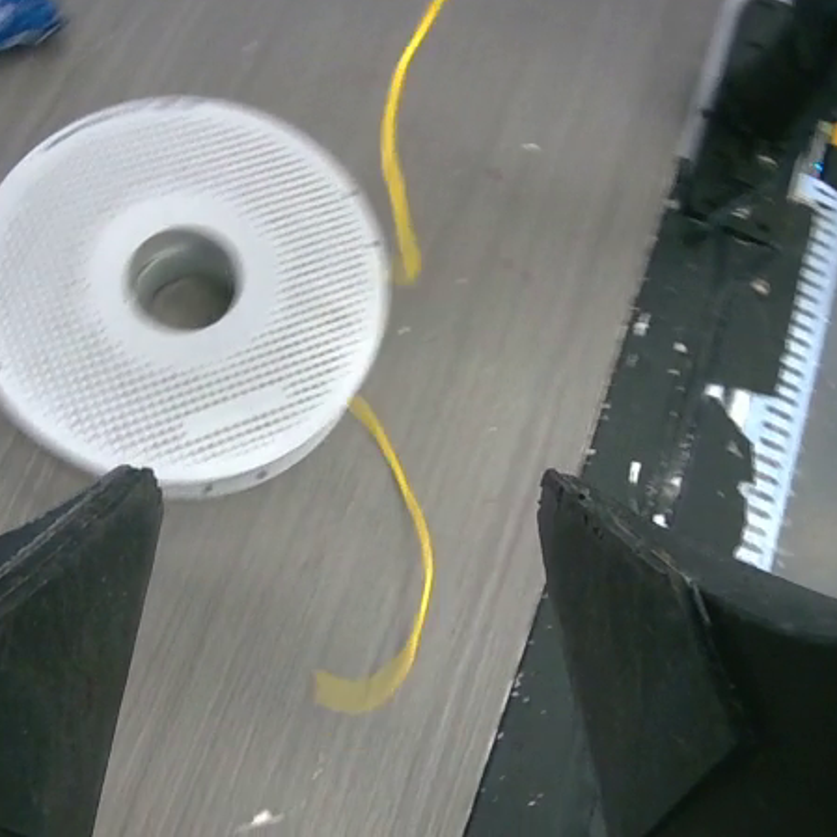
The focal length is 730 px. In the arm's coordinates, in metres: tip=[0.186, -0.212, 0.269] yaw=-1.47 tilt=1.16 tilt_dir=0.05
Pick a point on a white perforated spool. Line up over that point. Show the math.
White perforated spool: pixel (219, 407)
Going straight down, the gripper lands at: (295, 556)
Gap right in the image: about -0.040 m
Gap up in the image: about 0.063 m
Image right, in the arm's axes = (cos(yaw), sin(yaw)) = (cos(-1.47), sin(-1.47)) = (0.101, -0.995)
Image up, in the arm's axes = (-sin(yaw), cos(yaw)) = (0.995, 0.101)
Move = gap right * image right + gap up * image up = -0.040 * (0.101, -0.995) + 0.063 * (0.995, 0.101) = (0.059, 0.046) m
New position = tip + move = (0.186, -0.212) + (0.059, 0.046) = (0.245, -0.166) m
Distance to move = sqrt(0.059^2 + 0.046^2) = 0.075 m
Lined up already (within 0.02 m)? 0.075 >= 0.02, so no
